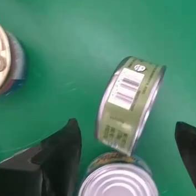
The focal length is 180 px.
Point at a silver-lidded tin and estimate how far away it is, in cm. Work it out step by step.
Position in the image: (116, 178)
Endpoints: (86, 174), (150, 174)
Apparent size = 150 - 86 = 64 px
True size: about 6.1 cm
Distance = focal length * true size / apparent size = 180 * 6.1 / 64 = 17.2 cm
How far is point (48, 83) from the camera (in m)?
0.200
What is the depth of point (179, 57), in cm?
20.5
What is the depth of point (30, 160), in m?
0.060
